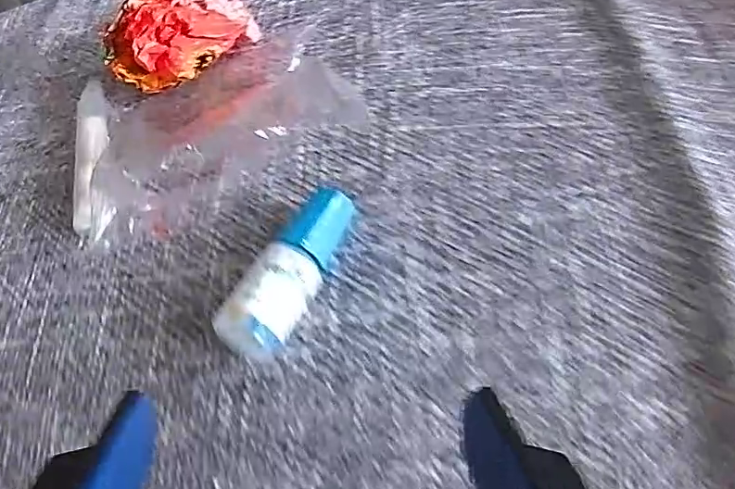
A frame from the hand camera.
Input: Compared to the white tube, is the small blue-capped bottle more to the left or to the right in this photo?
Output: Right
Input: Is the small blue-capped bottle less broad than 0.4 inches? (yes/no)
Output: No
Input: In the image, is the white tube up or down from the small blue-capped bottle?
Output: Up
